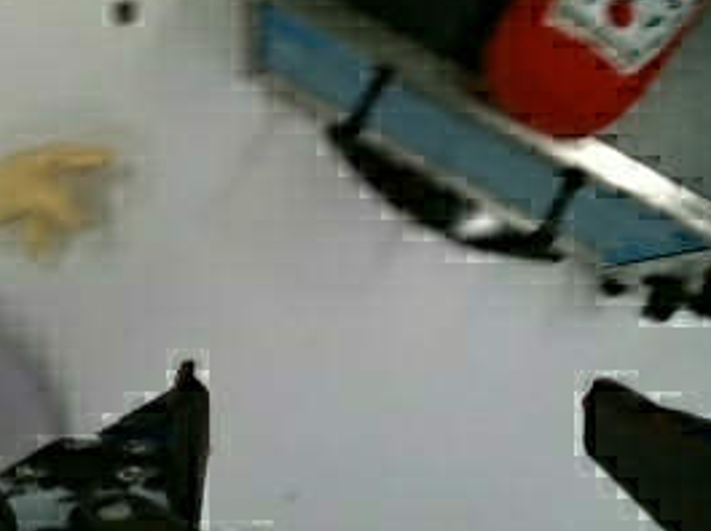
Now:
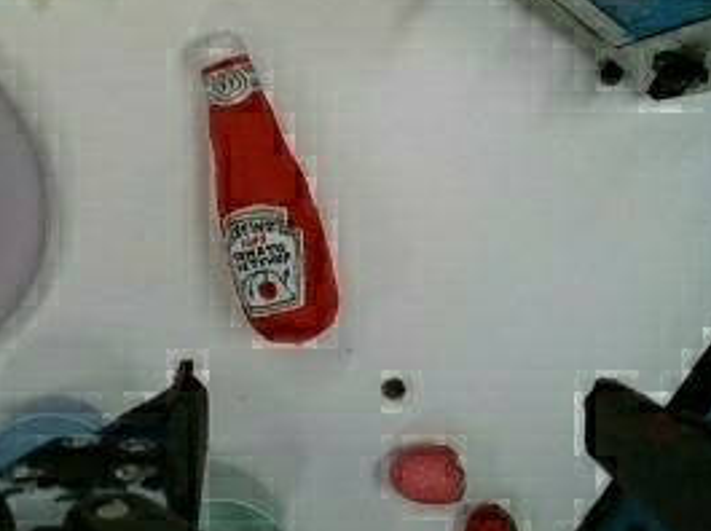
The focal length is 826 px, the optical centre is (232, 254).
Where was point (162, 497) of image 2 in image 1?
on the gripper
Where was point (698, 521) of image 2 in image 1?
on the gripper
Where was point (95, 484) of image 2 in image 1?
on the gripper
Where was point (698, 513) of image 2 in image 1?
on the gripper
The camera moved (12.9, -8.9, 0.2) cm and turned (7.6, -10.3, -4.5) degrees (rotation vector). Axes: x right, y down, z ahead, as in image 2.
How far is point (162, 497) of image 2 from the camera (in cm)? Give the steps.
Match in image 1: it moves with the camera, so can't triangulate
Estimated depth ≈ 11.1 cm
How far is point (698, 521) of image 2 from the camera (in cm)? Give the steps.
Match in image 1: it moves with the camera, so can't triangulate
Estimated depth ≈ 13.3 cm
